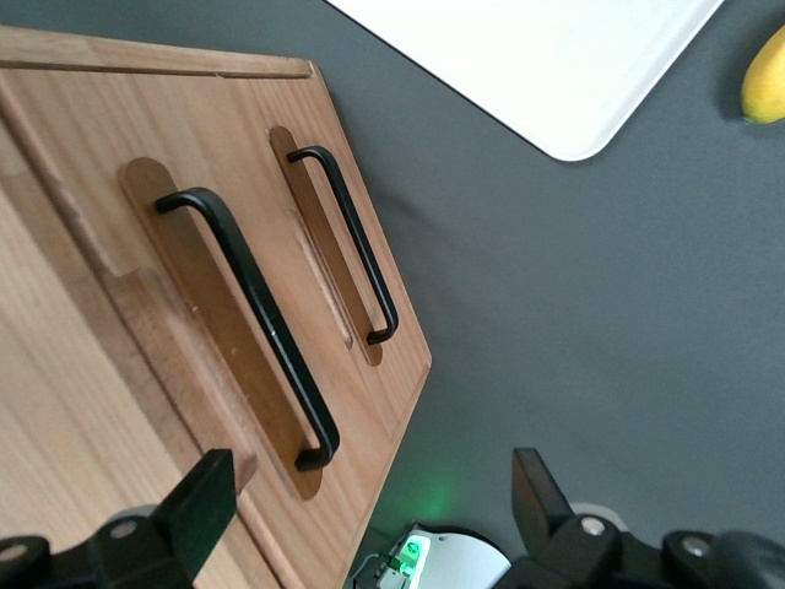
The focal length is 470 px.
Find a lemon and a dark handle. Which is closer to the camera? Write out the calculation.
Lemon: pixel (764, 79), depth ≈ 33.5 cm
Dark handle: pixel (202, 199), depth ≈ 22.3 cm
Comparison: 22.3 < 33.5
Answer: dark handle
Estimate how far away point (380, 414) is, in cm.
39.9
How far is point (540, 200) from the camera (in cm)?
44.8
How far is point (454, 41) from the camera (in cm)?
41.1
